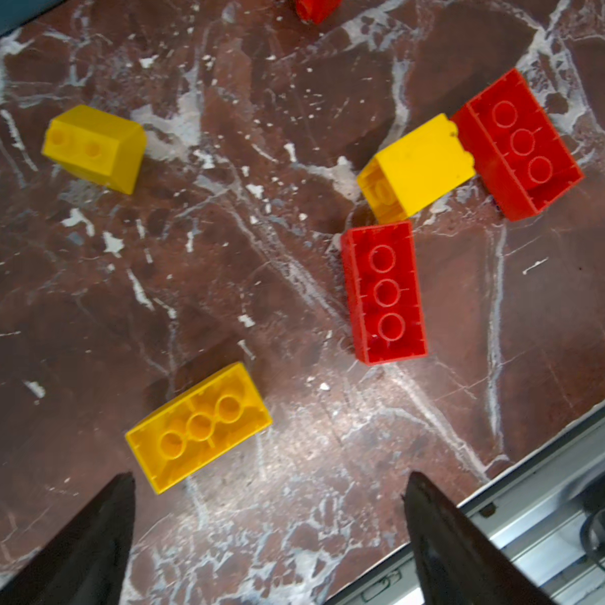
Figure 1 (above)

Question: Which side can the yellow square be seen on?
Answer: right

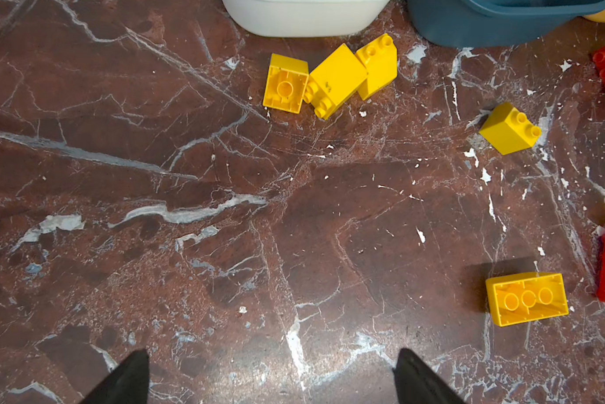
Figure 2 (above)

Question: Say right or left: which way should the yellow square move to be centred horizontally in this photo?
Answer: left

